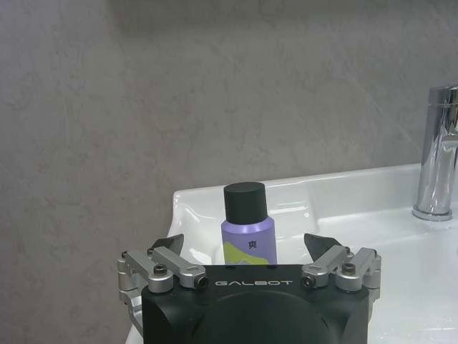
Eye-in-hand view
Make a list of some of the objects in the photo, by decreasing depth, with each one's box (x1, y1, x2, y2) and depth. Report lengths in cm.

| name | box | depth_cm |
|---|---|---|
| chrome faucet | [413, 85, 458, 221] | 39.2 |
| white ceramic sink | [169, 165, 458, 344] | 31.9 |

